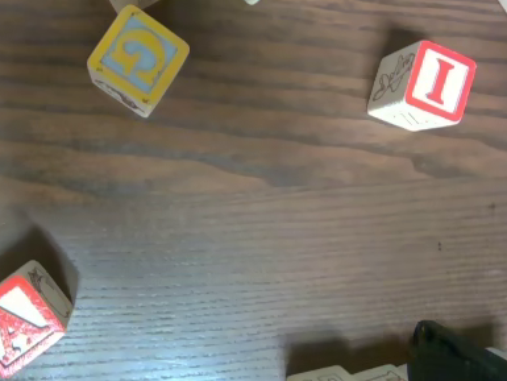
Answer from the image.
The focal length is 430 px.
Q1. To widen the gap between the cube near <426, 74> and the block near <138, 56> by moving only the cube near <426, 74>, should it be shoved right or left in the image?
A: right
B: left
A1. A

Q2. If the arm swaps the places of the cube near <426, 74> and the block near <138, 56>, which way does the block near <138, 56> travel in the image, right or left?
A: right
B: left
A2. A

